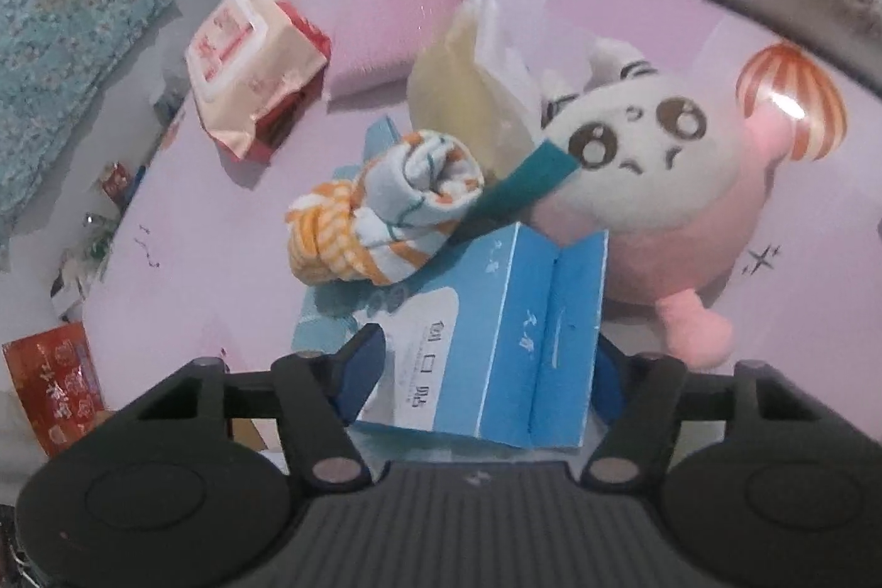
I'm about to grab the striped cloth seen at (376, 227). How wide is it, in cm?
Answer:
4.1 cm
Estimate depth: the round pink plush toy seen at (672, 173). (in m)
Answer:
0.134 m
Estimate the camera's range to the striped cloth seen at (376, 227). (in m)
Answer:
0.159 m
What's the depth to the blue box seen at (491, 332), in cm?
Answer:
12.4 cm
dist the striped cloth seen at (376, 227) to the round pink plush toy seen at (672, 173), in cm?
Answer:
9.9 cm
